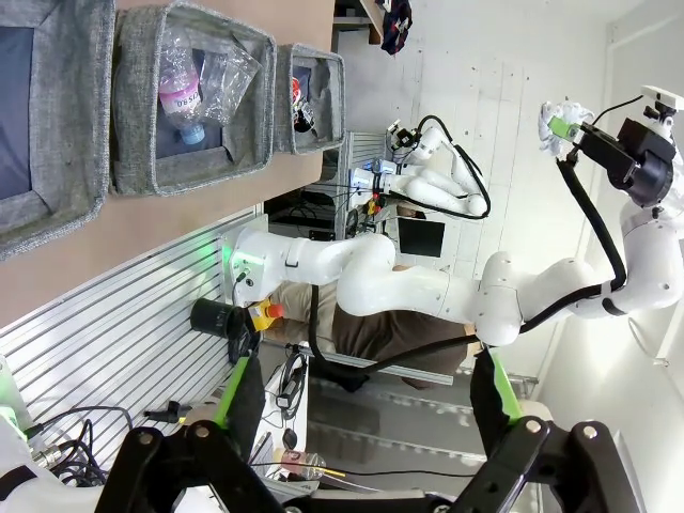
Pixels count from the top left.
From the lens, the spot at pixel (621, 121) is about 2.451m away.
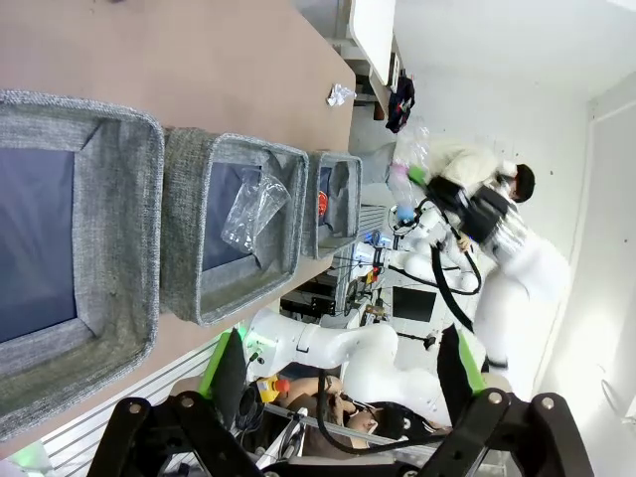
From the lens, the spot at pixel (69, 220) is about 0.273m away.
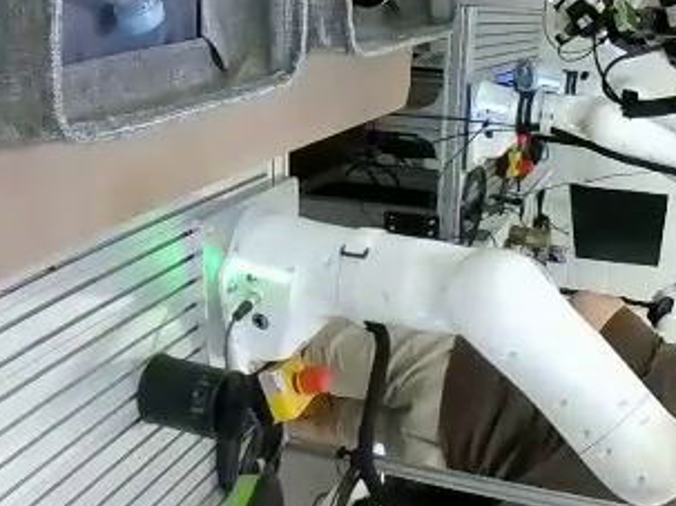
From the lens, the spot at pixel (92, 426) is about 0.798m away.
